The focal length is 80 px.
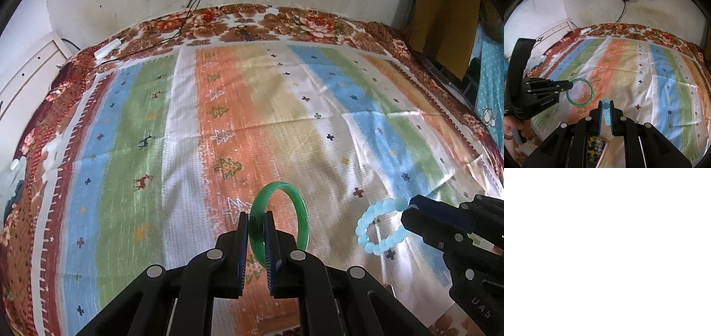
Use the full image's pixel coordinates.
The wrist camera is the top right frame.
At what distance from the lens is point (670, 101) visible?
0.801ft

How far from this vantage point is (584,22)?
2.929 ft

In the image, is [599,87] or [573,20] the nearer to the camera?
[599,87]

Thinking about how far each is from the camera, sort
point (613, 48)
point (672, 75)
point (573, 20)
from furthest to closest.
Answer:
point (573, 20)
point (613, 48)
point (672, 75)

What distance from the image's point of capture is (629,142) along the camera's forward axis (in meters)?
0.048

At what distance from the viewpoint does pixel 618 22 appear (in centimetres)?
76.9

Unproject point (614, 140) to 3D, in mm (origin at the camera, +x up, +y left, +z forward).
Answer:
(-164, -21, 191)

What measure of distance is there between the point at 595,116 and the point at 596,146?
17.2 cm

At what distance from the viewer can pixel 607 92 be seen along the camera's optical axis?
30.7 cm

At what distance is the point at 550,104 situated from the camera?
0.312ft

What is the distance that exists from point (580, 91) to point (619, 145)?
9.96 inches

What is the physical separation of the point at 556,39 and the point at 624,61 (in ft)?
3.278

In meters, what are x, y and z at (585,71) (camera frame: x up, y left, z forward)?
(0.068, 0.111, 0.392)

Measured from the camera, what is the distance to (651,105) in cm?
24.9

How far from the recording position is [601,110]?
0.099 m

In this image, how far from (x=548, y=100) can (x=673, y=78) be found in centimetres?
47.8

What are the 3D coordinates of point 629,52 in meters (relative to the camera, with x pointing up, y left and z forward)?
(0.204, -0.141, 0.466)

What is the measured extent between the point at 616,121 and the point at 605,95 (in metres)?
0.222

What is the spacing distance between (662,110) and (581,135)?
29.4cm

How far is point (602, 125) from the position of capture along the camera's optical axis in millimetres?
227

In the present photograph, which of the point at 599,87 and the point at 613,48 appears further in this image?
the point at 613,48

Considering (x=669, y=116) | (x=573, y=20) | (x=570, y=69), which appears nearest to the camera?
(x=669, y=116)
